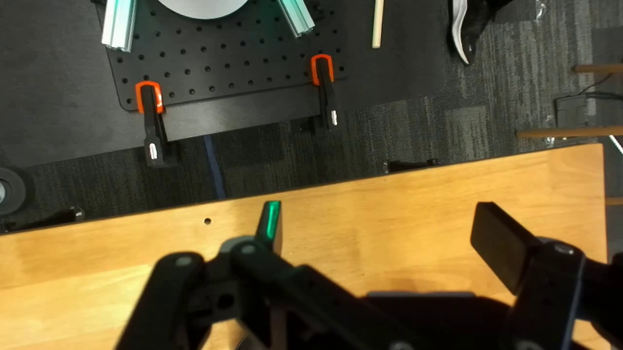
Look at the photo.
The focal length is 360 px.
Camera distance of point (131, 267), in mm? 471 millimetres.
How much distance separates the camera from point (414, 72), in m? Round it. 0.52 metres.
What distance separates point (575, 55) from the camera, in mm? 1641 millimetres.
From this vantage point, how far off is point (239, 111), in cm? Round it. 49 centimetres.
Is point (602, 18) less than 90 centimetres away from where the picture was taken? No.
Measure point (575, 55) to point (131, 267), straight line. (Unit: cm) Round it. 198 centimetres.
